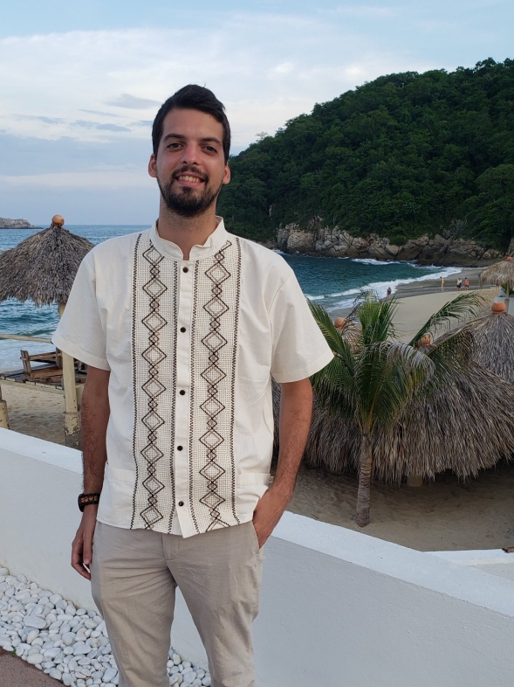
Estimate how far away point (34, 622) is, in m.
2.527
